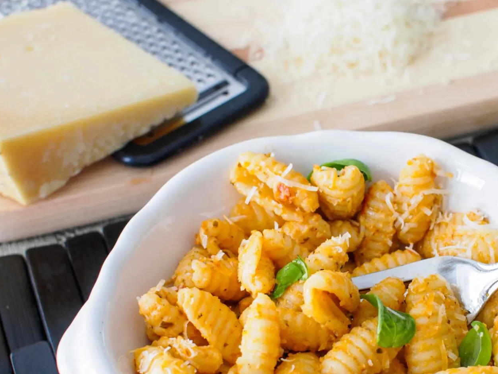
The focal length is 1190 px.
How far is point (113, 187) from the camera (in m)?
0.473
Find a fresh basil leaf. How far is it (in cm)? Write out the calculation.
Location: (348, 163)
Opposite edges: (309, 173), (370, 169)
Apparent size = sqrt((370 - 309)**2 + (173 - 169)**2) = 61 px
True size ~ 2.0 cm
Depth = focal length * true size / apparent size = 1190 * 2.0 / 61 = 39.0 cm
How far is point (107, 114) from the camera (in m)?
0.470
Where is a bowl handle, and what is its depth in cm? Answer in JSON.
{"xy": [83, 369], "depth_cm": 34.3}
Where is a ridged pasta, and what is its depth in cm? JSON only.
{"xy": [332, 322], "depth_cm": 35.6}
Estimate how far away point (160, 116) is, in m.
0.488
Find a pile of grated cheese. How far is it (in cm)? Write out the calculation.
Location: (344, 26)
Opposite edges: (246, 41), (439, 15)
Apparent size = sqrt((439 - 246)**2 + (41 - 15)**2) = 195 px
True size ~ 8.7 cm
Depth = focal length * true size / apparent size = 1190 * 8.7 / 195 = 53.1 cm
